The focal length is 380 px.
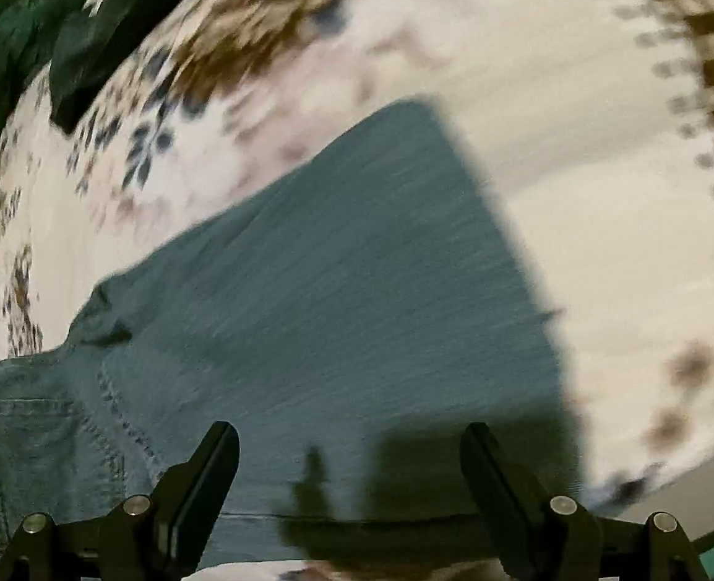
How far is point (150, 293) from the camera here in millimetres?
324

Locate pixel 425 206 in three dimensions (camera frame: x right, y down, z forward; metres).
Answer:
(0.039, -0.049, 0.214)

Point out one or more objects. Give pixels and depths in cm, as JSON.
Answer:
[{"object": "floral bedspread", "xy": [474, 44], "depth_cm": 23.1}]

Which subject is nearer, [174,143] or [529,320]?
[529,320]

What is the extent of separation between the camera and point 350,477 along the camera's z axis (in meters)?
0.240

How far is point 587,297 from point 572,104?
5.38 inches

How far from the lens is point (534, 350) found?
191mm

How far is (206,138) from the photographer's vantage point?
0.321m

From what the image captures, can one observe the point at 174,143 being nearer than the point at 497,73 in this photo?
No

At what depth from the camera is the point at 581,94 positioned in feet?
0.693

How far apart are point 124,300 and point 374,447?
0.292 metres

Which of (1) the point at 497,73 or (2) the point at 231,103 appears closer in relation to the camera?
(1) the point at 497,73

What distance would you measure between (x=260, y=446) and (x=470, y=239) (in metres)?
0.213

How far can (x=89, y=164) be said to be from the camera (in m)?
0.429

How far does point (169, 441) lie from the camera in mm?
315

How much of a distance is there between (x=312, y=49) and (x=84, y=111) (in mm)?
480

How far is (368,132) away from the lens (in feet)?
0.746

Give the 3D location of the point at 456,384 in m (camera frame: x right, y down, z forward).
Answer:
(0.057, 0.053, 0.208)
